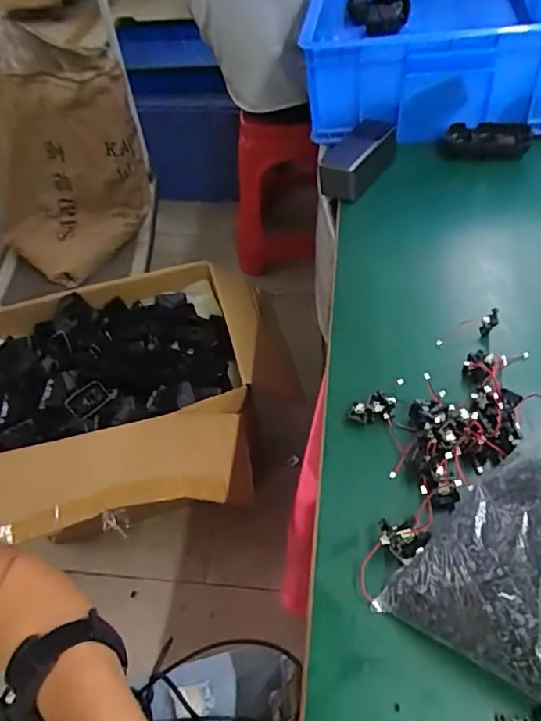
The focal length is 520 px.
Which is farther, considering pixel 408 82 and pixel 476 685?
pixel 408 82

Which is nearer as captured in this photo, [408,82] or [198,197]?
[408,82]

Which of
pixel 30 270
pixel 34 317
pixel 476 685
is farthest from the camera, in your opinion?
pixel 30 270

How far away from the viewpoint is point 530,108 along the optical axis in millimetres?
721

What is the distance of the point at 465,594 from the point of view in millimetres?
328

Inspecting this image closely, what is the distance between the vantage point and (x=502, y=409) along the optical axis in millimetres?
445

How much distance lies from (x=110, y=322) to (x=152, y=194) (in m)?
0.761

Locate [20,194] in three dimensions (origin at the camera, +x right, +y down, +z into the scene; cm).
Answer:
(-72.1, -47.9, 154.2)

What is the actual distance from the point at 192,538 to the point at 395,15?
3.847 ft

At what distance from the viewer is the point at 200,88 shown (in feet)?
5.833

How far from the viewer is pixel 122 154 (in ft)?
4.682

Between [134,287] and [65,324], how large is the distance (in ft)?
0.532

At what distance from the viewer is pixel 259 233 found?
1770mm

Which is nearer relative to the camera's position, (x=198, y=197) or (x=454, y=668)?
(x=454, y=668)

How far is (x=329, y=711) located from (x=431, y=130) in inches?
28.95

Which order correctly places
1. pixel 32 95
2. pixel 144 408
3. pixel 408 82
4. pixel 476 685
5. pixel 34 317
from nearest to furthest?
pixel 476 685 < pixel 408 82 < pixel 144 408 < pixel 34 317 < pixel 32 95

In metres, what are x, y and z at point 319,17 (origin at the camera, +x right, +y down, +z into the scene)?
(0.076, -0.532, 0.829)

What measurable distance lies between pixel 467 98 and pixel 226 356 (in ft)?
2.014

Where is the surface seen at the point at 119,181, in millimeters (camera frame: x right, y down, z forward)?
(-425, -501, 1495)

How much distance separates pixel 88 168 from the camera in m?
1.441

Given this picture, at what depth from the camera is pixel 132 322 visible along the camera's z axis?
3.791ft

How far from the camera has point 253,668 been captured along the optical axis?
0.521 meters

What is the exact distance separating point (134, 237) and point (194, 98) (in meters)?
0.543
